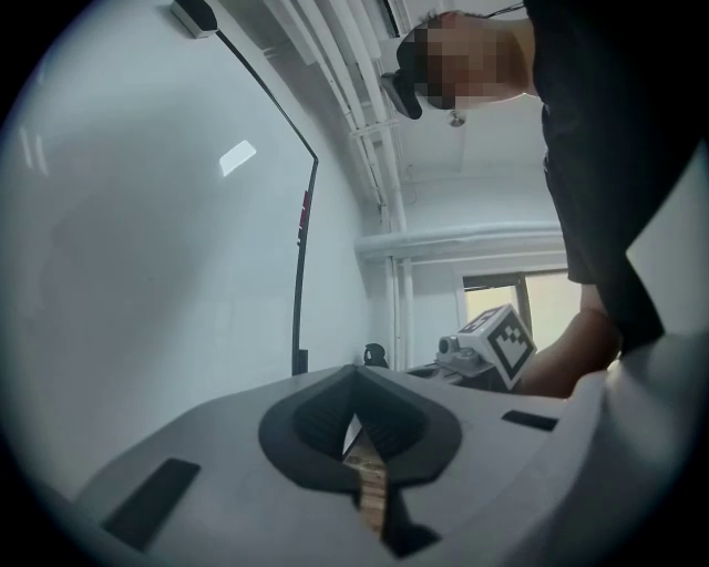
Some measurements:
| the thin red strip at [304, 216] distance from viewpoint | 0.403 metres |
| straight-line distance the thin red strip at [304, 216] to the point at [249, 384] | 0.386 metres |
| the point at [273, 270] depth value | 0.299 metres |
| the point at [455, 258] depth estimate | 1.790 metres |
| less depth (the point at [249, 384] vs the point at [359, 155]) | the point at [249, 384] |
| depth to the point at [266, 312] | 0.275 metres |
